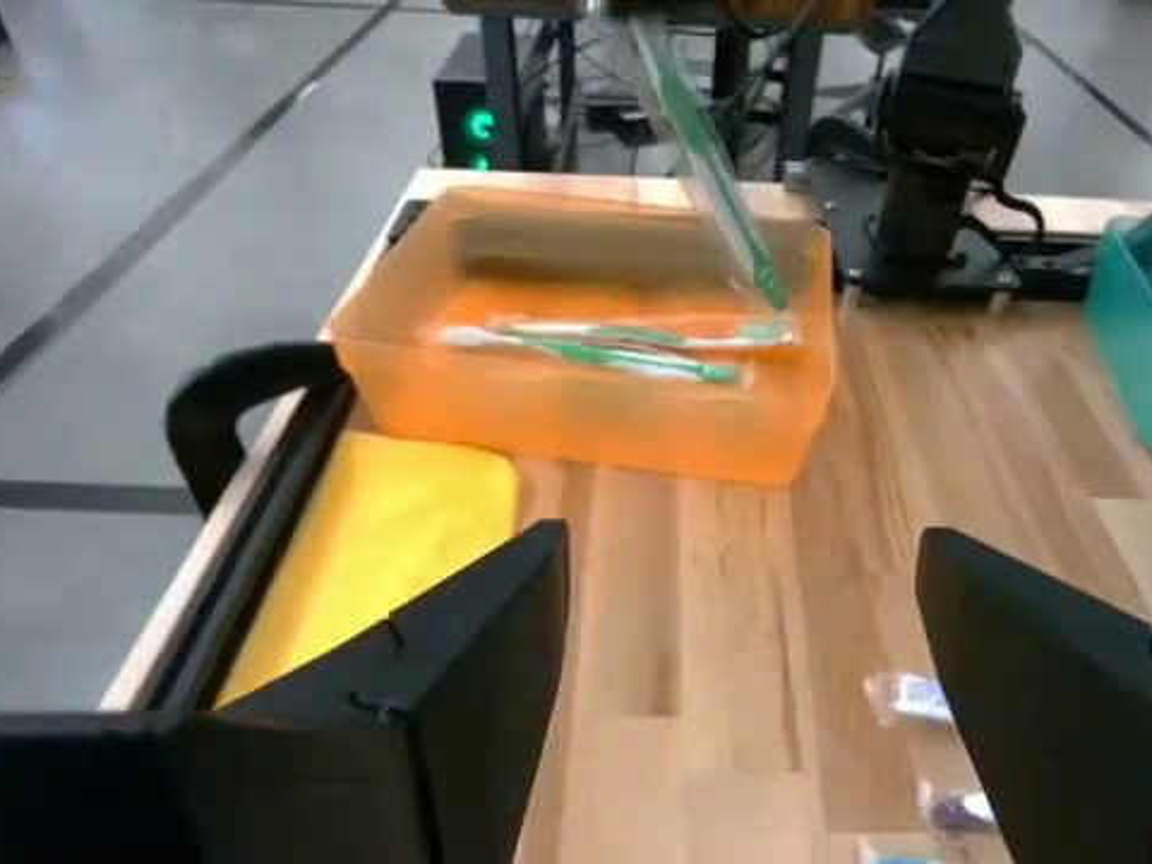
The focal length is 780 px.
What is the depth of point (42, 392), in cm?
167.0
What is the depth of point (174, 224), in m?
2.297
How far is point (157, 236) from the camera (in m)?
2.227
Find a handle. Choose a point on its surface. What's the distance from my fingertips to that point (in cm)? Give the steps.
Where the fingertips would meet: at (755, 575), depth ~ 11.0 cm
Handle: at (258, 373), depth ~ 40.1 cm
Forward = object depth - fingertip depth = 40.1 - 11.0 = 29.1 cm
Right of the fingertips ~ -23.1 cm
Down from the fingertips ~ -5.4 cm
Total distance = sqrt(forward**2 + right**2 + down**2) = sqrt(29.1**2 + (-23.1)**2 + (-5.4)**2) = 37.5 cm
